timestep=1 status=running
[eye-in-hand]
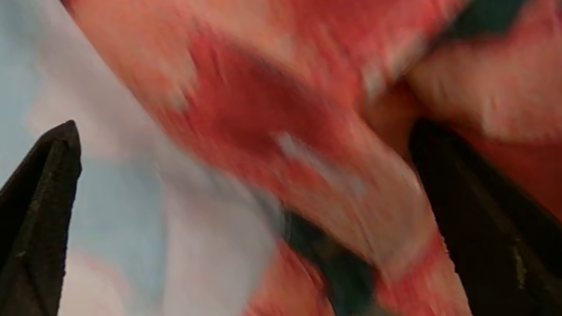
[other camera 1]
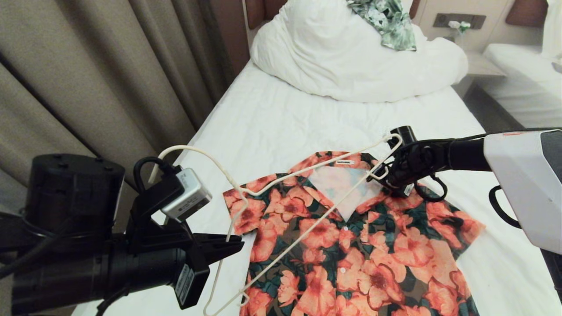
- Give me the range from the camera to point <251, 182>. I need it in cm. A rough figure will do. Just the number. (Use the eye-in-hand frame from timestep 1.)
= 12
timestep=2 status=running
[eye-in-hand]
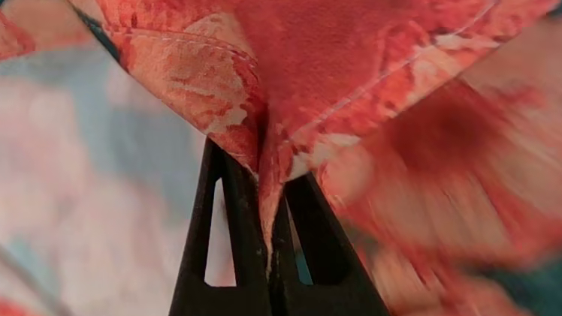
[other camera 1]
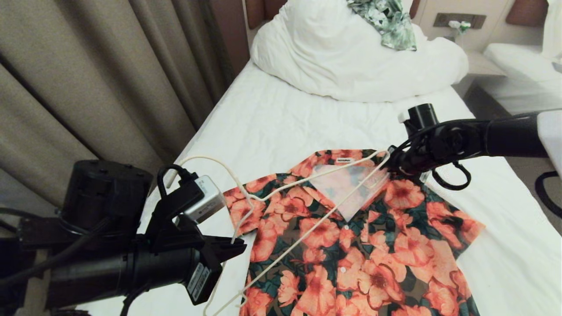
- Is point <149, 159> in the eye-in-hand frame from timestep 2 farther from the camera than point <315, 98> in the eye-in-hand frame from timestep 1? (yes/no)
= Yes
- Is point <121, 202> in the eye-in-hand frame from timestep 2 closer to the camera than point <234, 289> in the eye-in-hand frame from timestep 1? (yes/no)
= No
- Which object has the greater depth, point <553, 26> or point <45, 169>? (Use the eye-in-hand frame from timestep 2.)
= point <45, 169>
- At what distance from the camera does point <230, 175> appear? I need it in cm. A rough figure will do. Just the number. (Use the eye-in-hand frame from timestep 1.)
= 12
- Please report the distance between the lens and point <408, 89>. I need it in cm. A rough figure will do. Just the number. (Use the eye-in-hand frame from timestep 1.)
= 10
